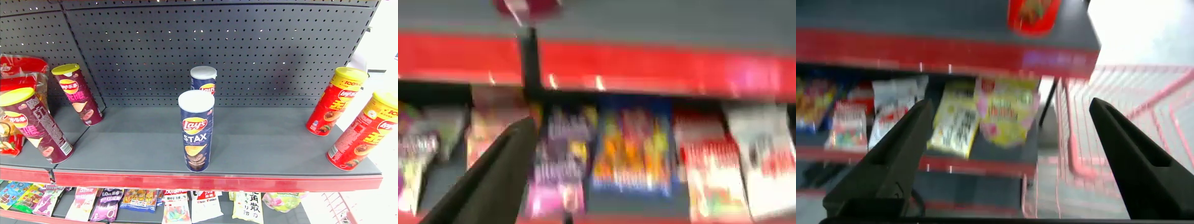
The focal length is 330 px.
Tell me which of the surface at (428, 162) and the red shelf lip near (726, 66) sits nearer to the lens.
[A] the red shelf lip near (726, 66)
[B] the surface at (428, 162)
[A]
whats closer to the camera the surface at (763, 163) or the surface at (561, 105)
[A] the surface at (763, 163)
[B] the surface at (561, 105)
[A]
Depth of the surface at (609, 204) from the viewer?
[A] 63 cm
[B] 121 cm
[A]
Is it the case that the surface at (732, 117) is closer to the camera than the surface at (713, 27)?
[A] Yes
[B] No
[B]
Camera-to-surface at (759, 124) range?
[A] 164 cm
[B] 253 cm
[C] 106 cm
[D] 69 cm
[D]
